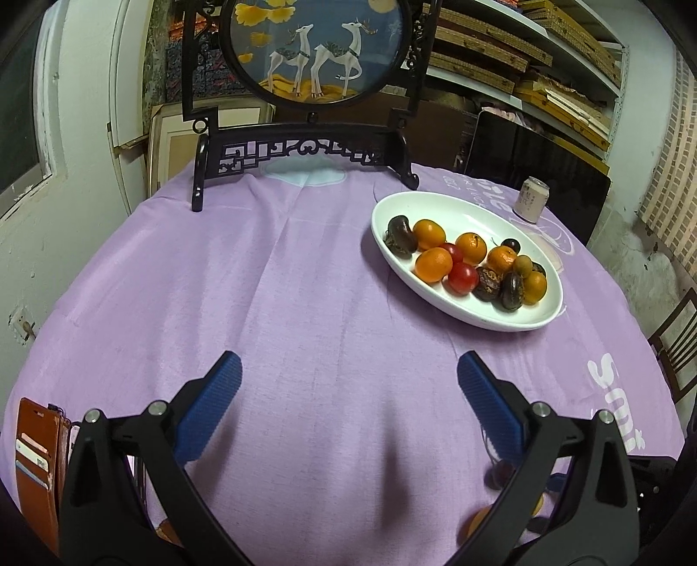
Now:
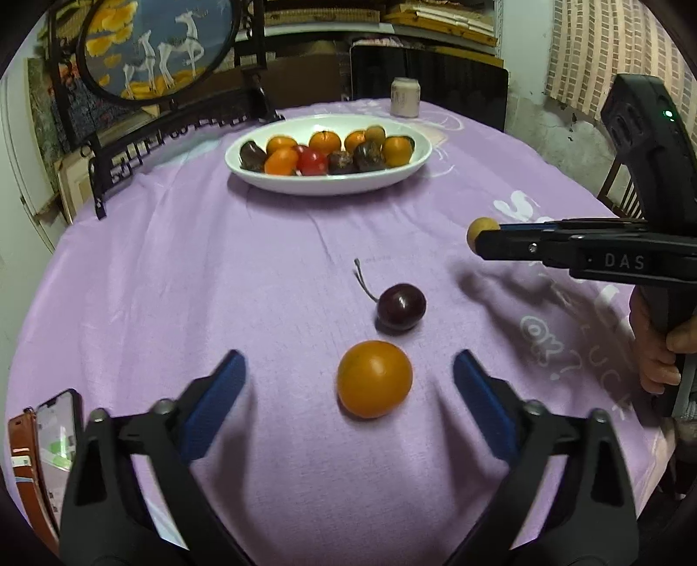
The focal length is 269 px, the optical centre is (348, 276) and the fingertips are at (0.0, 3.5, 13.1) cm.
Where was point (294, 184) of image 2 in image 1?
[445, 302]
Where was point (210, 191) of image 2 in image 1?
[341, 250]
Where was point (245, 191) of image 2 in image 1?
[385, 276]
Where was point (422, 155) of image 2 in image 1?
[556, 303]
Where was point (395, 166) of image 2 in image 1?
[528, 304]
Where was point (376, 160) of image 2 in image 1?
[520, 298]
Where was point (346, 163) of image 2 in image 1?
[493, 290]
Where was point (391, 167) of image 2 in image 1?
[526, 305]
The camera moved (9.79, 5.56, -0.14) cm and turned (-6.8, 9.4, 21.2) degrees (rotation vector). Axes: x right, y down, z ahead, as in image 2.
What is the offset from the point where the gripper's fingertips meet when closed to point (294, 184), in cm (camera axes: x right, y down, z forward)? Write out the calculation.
Same point in image 1: (445, 302)
Lens distortion: too large to triangulate
Estimated depth ≈ 22.0 cm
Right of the camera ≈ -4.7 cm
Down from the camera ≈ -8.0 cm
Offset = (right, down, depth) - fingertips = (-4.7, -8.0, 22.0) - (0.0, 3.5, 13.1) = (-4.7, -11.5, 8.9) cm
Would closing now pinch that exact spot? no
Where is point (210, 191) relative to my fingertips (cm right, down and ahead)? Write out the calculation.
Same point in image 1: (341, 250)
Lens distortion: too large to triangulate
Estimated depth ≈ 28.0 cm
Right of the camera ≈ -16.6 cm
Down from the camera ≈ -10.1 cm
Offset = (right, down, depth) - fingertips = (-16.6, -10.1, 28.0) - (0.0, 3.5, 13.1) = (-16.6, -13.6, 14.9) cm
Would closing now pinch that exact spot? no
